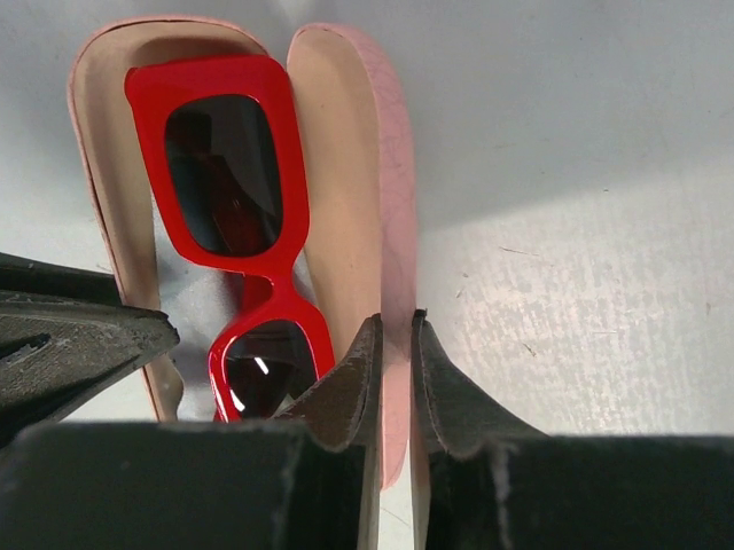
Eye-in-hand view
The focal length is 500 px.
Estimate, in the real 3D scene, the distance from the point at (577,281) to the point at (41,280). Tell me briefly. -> About 7.0 inches apart.
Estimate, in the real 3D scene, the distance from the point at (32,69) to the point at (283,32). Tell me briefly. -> About 4.7 inches apart.
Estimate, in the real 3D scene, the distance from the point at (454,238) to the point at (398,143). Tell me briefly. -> About 2.0 inches apart.
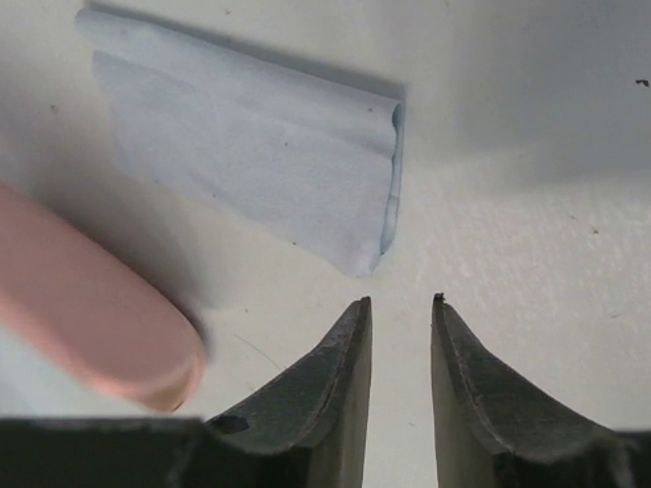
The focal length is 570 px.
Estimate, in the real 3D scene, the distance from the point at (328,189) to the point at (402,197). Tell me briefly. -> About 1.2 inches apart.
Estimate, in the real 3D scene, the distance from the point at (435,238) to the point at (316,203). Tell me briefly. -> About 1.9 inches apart.
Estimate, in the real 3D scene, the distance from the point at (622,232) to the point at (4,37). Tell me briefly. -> About 10.5 inches apart.
